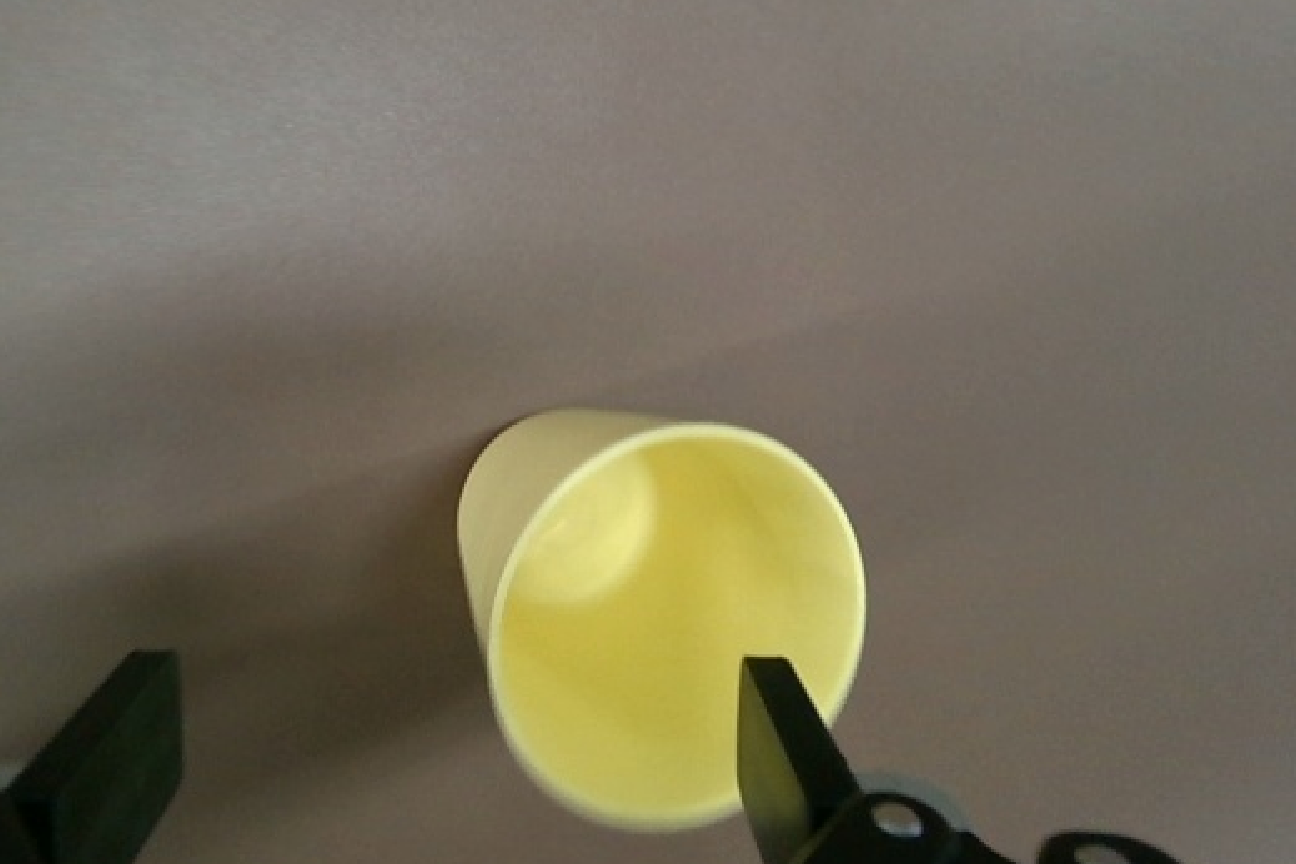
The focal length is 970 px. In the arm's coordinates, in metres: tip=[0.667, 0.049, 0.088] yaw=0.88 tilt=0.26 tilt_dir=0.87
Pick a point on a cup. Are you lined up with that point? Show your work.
Cup: at (643, 553)
Spot straight below the gripper: (395, 518)
Error right in the picture ≈ 0.065 m
Error up in the picture ≈ -0.015 m
Picture right, in the arm's axes = (cos(yaw), sin(yaw)) = (cos(0.88), sin(0.88)) = (0.637, 0.771)
Picture up, in the arm's axes = (-sin(yaw), cos(yaw)) = (-0.771, 0.637)
Move = error right * picture right + error up * picture up = 0.065 * (0.637, 0.771) + (-0.015) * (-0.771, 0.637) = (0.053, 0.041) m
New position = tip + move = (0.667, 0.049) + (0.053, 0.041) = (0.720, 0.090) m
Length of the move = sqrt(0.053^2 + 0.041^2) = 0.067 m
Lined up (within 0.02 m)? 0.067 >= 0.02, so no
